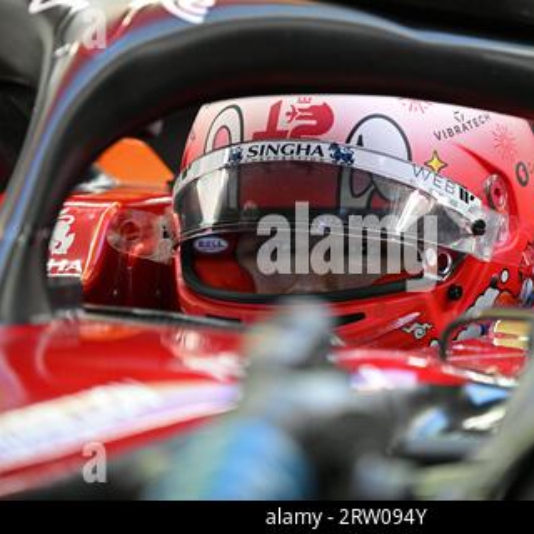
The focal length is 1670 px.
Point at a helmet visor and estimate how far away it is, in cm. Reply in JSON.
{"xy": [324, 217], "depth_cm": 128.5}
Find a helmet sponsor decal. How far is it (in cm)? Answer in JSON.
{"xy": [341, 157], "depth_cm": 127.6}
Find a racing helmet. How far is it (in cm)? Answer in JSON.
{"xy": [359, 212], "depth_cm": 128.5}
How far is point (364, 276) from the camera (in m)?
1.310
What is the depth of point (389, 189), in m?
1.286
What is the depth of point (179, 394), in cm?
83.4
